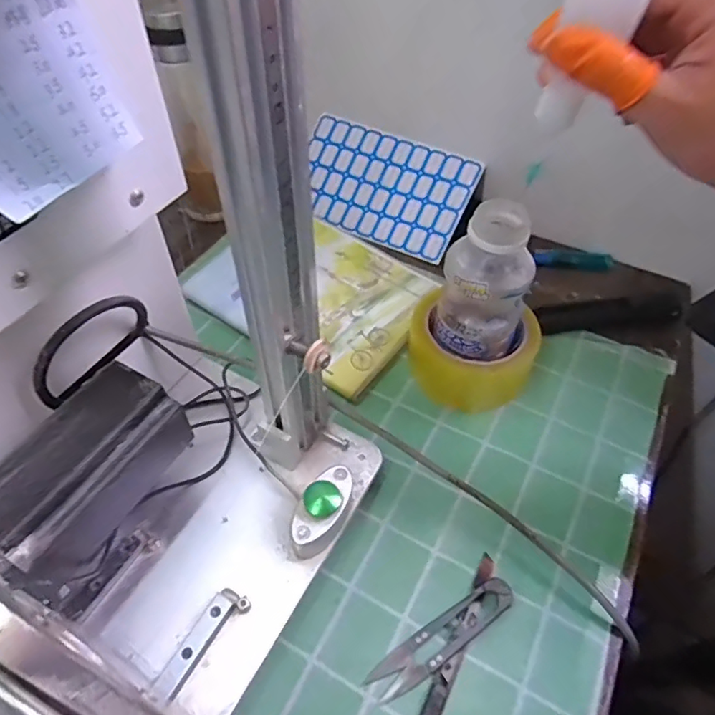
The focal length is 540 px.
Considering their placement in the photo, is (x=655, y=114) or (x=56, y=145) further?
(x=655, y=114)

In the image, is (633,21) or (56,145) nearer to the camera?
(56,145)

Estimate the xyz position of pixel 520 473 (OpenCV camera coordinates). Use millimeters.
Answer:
(122, 87, 409)

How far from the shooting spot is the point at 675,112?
25.0 centimetres

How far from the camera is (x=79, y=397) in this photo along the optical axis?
11.68 inches

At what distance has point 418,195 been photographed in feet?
1.881

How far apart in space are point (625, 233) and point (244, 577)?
18.45 inches

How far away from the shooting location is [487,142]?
21.77 inches

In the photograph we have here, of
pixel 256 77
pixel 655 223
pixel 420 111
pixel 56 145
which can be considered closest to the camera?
pixel 256 77

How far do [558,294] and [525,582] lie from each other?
28.5 cm

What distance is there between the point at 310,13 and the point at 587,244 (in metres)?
0.376

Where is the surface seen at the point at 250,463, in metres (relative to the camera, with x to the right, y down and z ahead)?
(-0.077, 0.075, 0.387)

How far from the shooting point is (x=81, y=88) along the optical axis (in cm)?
21.5

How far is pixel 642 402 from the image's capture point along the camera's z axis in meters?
0.452

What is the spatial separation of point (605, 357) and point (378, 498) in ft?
0.809

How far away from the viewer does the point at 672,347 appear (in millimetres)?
480

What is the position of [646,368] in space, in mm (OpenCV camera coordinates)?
(251, 10, 474)

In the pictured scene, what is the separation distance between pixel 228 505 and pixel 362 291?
0.228 meters

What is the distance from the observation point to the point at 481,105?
1.743 feet

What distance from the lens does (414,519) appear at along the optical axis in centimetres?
38.8

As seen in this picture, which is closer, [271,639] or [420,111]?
[271,639]

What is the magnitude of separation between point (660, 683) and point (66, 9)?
1.835ft

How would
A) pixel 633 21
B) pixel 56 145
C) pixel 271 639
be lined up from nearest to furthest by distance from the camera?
pixel 56 145 < pixel 633 21 < pixel 271 639
